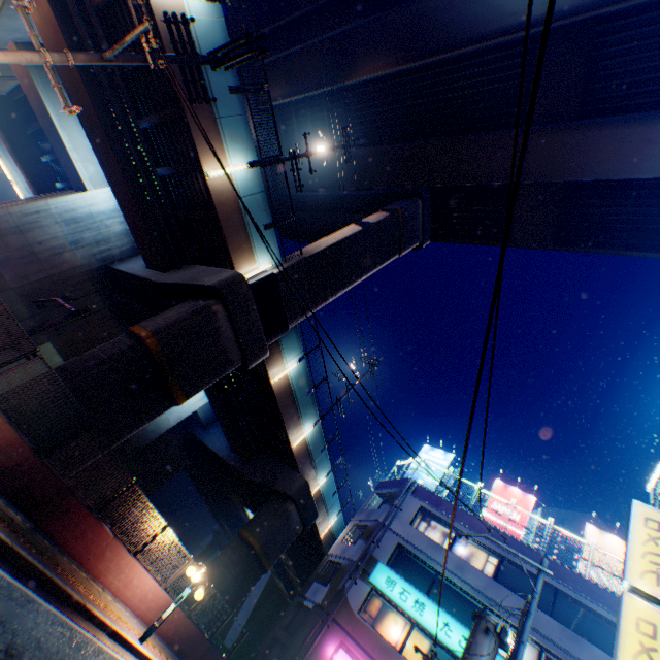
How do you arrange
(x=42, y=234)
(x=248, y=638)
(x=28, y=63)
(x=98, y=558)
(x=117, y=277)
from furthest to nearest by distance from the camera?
1. (x=248, y=638)
2. (x=117, y=277)
3. (x=42, y=234)
4. (x=98, y=558)
5. (x=28, y=63)

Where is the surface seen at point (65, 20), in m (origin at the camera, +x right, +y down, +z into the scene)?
(-8.76, -10.26, 10.93)

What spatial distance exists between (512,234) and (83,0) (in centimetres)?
2325

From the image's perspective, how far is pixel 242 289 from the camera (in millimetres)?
13594

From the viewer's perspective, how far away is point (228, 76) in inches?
470

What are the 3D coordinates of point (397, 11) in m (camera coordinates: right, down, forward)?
(3.78, -17.81, 18.47)

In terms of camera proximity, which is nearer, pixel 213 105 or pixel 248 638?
pixel 213 105

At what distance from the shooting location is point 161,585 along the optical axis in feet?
40.1

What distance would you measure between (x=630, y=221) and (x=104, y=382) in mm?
25660

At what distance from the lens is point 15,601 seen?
19.5 ft

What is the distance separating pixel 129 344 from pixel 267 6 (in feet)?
81.4

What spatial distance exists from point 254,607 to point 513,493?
125 ft

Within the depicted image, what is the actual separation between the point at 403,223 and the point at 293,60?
14615 mm

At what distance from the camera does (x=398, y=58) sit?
19.5 metres

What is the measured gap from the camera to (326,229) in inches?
1114

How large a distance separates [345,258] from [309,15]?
16.6 metres

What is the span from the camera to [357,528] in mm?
24891

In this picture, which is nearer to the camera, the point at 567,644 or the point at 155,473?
the point at 567,644

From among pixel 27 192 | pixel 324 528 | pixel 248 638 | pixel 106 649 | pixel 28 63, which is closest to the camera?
pixel 28 63

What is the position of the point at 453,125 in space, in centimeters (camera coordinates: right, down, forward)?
(777, -1291, 2081)

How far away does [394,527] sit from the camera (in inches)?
875

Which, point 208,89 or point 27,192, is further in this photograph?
point 27,192

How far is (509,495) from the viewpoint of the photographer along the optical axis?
24.6 metres
